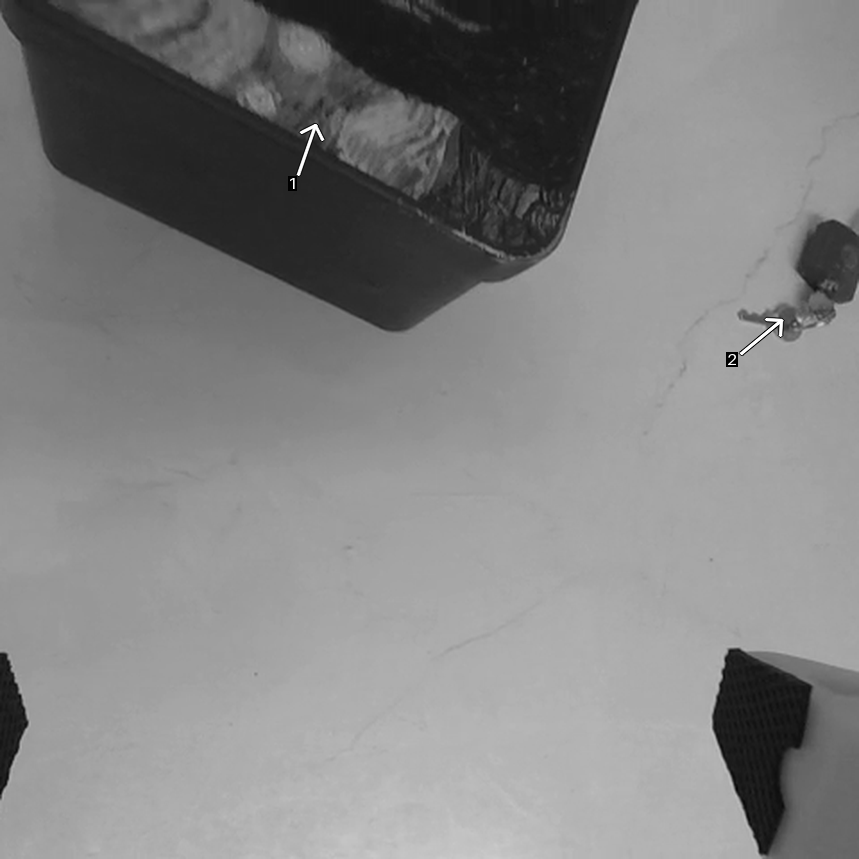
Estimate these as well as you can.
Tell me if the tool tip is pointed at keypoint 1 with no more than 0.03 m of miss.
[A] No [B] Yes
A
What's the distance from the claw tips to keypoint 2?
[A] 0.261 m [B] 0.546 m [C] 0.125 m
A
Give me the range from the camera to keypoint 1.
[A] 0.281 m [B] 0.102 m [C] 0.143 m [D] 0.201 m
C
